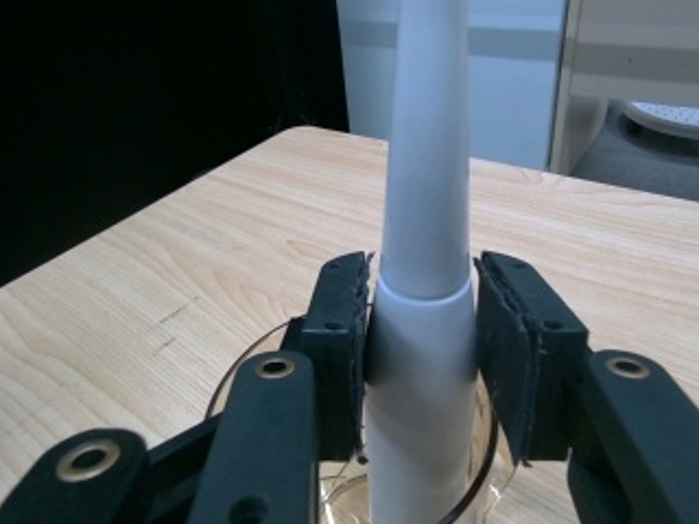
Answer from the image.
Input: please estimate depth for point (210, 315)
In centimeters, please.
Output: 31.1
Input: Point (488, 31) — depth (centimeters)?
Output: 119.3
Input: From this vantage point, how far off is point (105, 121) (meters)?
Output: 1.206
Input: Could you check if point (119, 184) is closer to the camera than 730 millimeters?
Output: no
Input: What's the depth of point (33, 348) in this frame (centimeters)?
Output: 31.1
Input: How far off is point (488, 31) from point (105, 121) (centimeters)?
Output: 98.6
